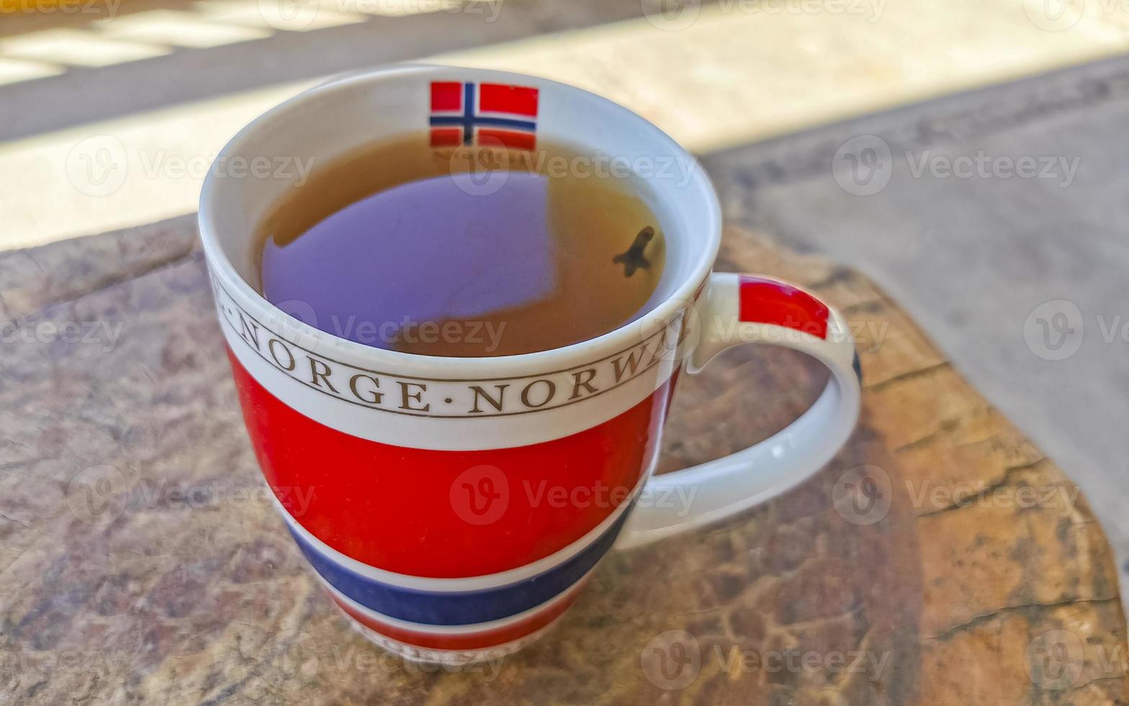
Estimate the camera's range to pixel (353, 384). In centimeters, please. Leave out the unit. 20.7
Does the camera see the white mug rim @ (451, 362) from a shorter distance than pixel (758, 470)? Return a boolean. true
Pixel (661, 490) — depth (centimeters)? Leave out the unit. 27.1
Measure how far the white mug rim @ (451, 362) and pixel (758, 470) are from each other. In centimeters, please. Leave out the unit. 9.2
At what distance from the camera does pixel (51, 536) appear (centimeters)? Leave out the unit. 28.5
